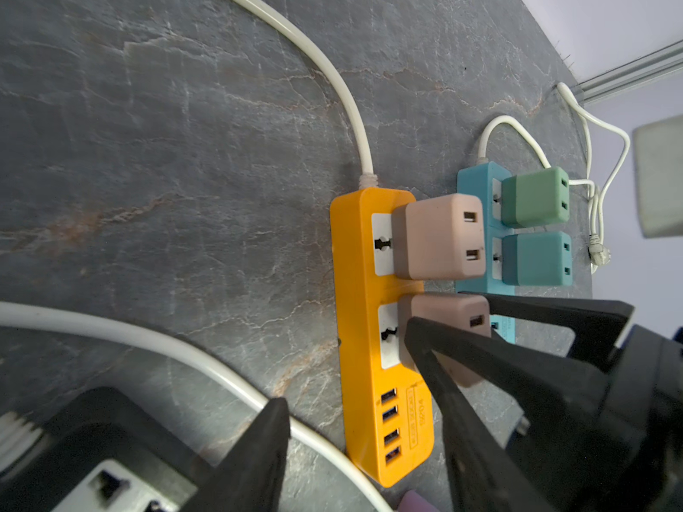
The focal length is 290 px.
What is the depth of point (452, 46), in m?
0.28
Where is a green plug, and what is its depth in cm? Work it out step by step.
Position in the image: (533, 197)
Edges: (531, 172), (538, 225)
Size in the image = sqrt((538 - 531)**2 + (225 - 172)**2) = 53 px
Real size ~ 4.2 cm
Depth = focal length * real size / size in the image = 290 * 4.2 / 53 = 23.0 cm
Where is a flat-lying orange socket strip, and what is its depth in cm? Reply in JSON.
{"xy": [351, 308], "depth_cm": 17.1}
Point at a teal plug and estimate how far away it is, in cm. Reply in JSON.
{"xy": [535, 258], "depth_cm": 23.7}
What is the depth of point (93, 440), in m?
0.09
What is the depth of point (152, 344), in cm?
12.0
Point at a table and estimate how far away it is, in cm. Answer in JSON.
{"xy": [165, 173], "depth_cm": 13.2}
